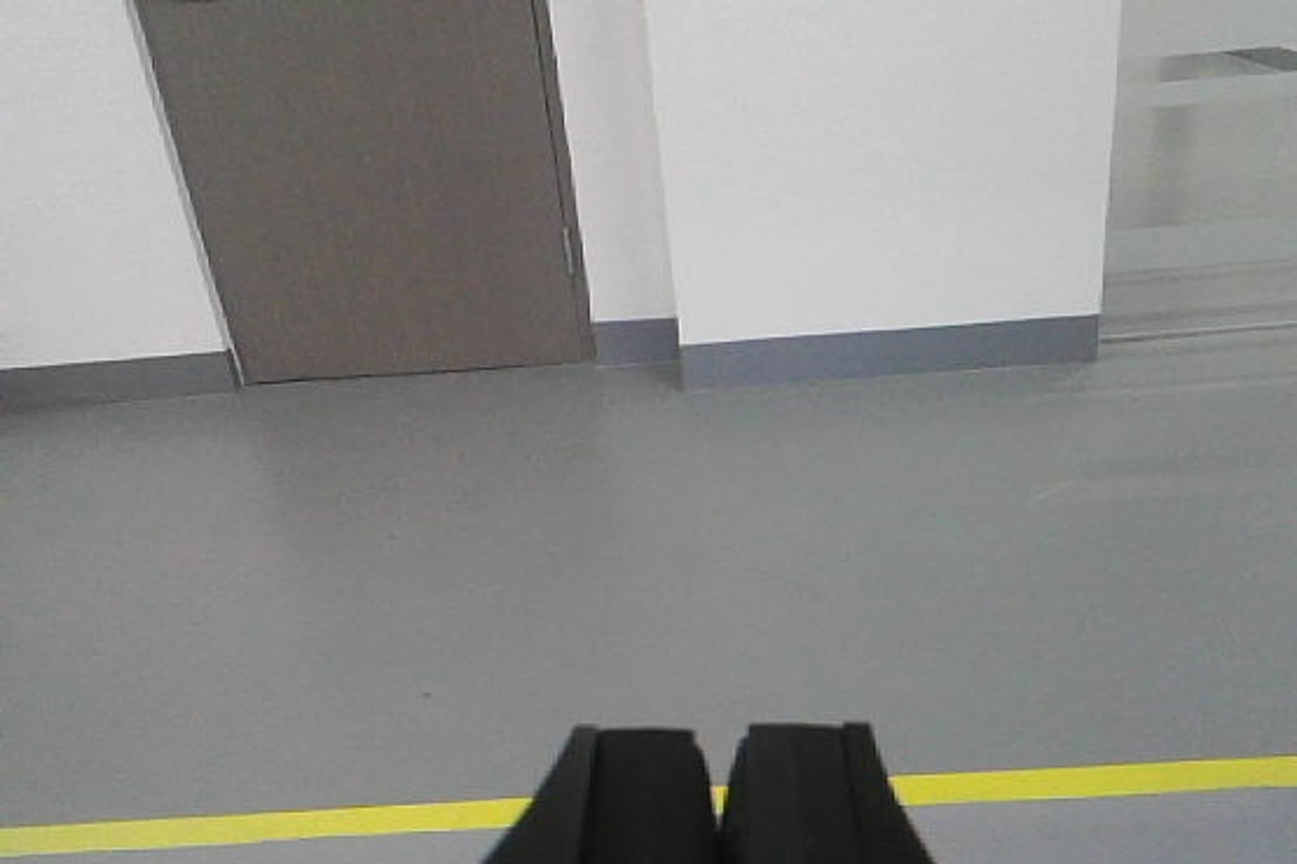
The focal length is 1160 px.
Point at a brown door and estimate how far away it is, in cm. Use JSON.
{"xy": [378, 188], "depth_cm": 272.4}
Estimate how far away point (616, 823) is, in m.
0.10
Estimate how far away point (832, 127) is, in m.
2.41
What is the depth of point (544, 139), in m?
2.66
